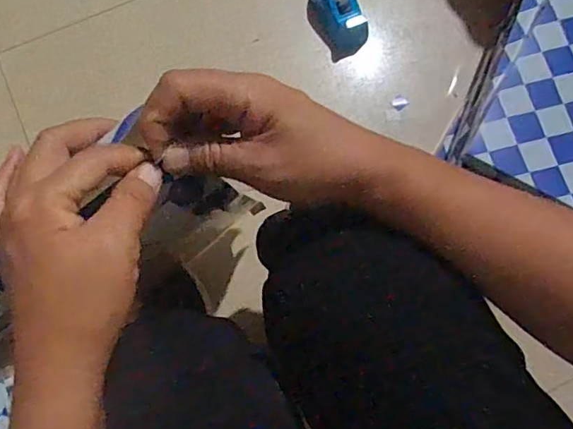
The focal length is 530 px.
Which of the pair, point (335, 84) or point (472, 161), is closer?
point (472, 161)

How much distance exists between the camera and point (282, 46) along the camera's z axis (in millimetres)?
843

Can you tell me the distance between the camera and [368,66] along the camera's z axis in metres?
0.855

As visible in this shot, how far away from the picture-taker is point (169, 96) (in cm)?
27.2

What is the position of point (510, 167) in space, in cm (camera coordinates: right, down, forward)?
(26.7, -5.8, 66.3)

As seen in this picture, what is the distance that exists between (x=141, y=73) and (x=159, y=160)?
24.08 inches

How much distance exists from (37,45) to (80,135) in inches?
26.29

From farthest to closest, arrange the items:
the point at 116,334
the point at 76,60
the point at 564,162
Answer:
the point at 76,60
the point at 564,162
the point at 116,334

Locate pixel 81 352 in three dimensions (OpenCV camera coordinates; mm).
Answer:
(-93, 63, 241)

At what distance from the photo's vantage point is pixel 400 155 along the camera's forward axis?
0.992ft

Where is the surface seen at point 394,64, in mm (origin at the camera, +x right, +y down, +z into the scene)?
(171, -241, 857)

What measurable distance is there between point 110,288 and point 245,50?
2.172 feet

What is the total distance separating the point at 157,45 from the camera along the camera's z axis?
853 mm

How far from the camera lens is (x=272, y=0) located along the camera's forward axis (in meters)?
0.856

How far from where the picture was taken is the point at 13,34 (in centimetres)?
84.4

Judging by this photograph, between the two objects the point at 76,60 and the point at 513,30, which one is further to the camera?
the point at 76,60

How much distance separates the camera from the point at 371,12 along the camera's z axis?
879 millimetres

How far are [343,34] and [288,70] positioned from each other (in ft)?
0.332

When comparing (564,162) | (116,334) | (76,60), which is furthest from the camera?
(76,60)

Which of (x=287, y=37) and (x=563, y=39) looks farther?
(x=287, y=37)

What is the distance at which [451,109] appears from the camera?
2.742 feet

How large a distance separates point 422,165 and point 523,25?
53.7 cm

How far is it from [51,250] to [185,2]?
71.7cm
